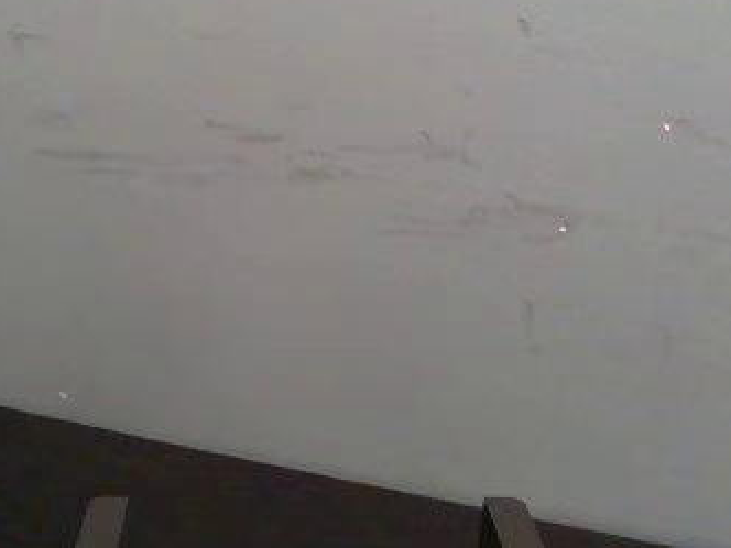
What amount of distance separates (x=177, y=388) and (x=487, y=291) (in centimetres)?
18.4

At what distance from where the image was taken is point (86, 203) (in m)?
0.458

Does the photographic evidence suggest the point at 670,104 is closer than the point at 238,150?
Yes

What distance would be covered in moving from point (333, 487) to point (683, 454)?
0.175 m

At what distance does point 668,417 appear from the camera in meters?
0.442

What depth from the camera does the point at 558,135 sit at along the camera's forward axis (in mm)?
402

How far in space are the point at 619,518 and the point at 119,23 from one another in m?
0.360

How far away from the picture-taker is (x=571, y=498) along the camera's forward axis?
469 mm

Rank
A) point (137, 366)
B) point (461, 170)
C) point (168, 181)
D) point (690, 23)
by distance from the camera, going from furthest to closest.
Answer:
1. point (137, 366)
2. point (168, 181)
3. point (461, 170)
4. point (690, 23)

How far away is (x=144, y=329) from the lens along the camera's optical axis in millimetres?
479

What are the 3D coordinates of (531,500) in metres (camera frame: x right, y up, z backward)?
(0.086, -0.120, -0.473)

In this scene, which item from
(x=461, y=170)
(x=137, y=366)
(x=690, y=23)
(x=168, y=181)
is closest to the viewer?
(x=690, y=23)

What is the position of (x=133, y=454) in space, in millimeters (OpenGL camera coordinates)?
(-129, -100, -471)

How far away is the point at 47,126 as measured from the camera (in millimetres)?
446

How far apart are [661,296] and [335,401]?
17.2cm

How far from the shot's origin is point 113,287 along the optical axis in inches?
18.62

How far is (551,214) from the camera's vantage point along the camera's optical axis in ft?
1.365

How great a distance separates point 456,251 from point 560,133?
74 mm

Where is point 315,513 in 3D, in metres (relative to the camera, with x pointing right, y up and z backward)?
(-0.026, -0.123, -0.446)

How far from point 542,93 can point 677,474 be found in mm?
203

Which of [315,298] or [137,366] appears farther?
[137,366]

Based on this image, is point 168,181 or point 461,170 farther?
point 168,181

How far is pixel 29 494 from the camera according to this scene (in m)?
0.440
